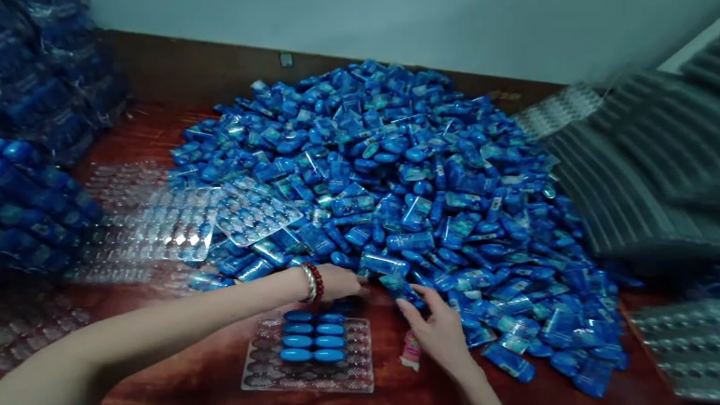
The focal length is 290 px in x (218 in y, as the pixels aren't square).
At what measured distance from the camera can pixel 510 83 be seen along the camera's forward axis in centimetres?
83.2

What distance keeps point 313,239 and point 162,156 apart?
44.2 cm

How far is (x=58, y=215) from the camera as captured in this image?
0.35 meters

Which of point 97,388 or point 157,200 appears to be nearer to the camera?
point 97,388

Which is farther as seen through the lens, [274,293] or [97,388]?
[274,293]

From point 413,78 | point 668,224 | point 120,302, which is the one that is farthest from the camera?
point 413,78

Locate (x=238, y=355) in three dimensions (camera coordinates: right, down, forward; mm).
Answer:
(-165, 278, 344)

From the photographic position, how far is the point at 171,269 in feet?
1.33

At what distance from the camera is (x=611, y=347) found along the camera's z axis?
1.427 feet

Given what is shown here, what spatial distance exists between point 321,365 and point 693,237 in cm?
59.4

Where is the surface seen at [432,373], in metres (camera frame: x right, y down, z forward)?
(0.103, 0.318, 0.379)

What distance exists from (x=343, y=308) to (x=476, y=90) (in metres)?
0.75

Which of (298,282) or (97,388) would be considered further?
(298,282)

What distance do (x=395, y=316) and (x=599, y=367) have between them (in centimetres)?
30.7

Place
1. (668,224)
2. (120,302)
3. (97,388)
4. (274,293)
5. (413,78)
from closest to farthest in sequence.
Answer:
(97,388) < (274,293) < (120,302) < (668,224) < (413,78)

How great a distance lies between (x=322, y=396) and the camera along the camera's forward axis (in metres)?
0.32

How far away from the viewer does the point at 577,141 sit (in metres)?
0.72

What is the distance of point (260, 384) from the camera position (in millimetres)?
313

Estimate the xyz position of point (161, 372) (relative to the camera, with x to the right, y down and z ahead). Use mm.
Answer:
(-256, 290, 308)

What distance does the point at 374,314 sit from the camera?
1.381 feet

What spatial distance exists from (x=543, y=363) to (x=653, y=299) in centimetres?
30.5

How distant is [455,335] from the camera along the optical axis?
0.32 meters

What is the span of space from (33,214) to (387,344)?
1.688ft
